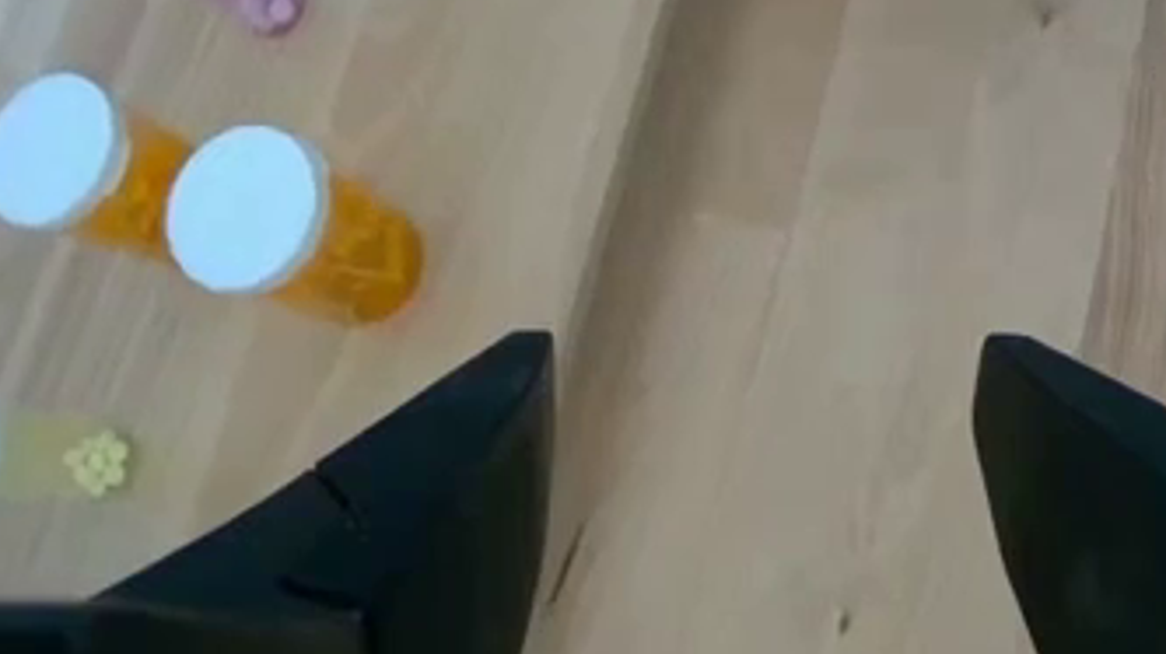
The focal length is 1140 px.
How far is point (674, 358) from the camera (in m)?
0.368
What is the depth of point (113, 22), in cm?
47.3
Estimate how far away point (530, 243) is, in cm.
34.6
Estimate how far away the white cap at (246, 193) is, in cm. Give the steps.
Physical span ≈ 4.5 cm
Edge pixels: (246, 127), (246, 292)
Span in the image = 292 - 127 = 165 px
Distance = focal length × physical span / span in the image = 1140 × 4.5 / 165 = 31.1 cm
